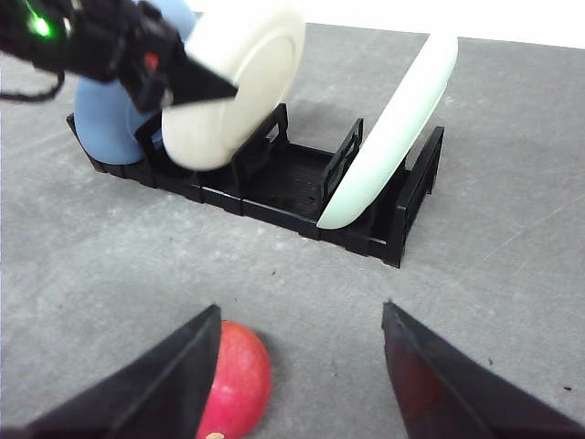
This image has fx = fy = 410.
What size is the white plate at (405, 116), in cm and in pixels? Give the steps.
Physical size ≈ 16.1 cm
Edge pixels: (336, 228), (453, 37)
Size in the image = √((453 − 336)² + (228 − 37)²) = 224 px
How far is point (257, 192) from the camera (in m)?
0.456
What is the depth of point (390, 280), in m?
0.373
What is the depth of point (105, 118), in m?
0.398
